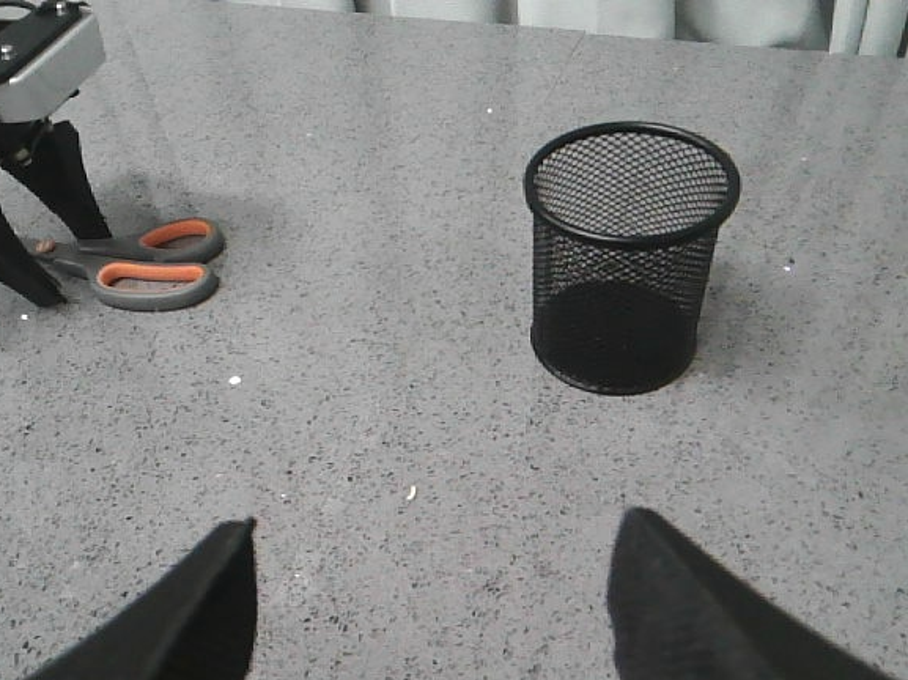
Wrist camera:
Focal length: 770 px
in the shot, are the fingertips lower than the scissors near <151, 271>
Yes.
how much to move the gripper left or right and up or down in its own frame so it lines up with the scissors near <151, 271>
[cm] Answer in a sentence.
The in-plane displacement from the gripper axis to the scissors near <151, 271> amounts to 16.0 cm to the left and 3.7 cm down.
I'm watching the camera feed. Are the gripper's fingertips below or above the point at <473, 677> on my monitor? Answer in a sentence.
The gripper's fingertips appear above the point at <473, 677> in the image.
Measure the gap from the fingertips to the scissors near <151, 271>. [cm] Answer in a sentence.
The gap between the jaw tips and the scissors near <151, 271> is about 37.5 cm.
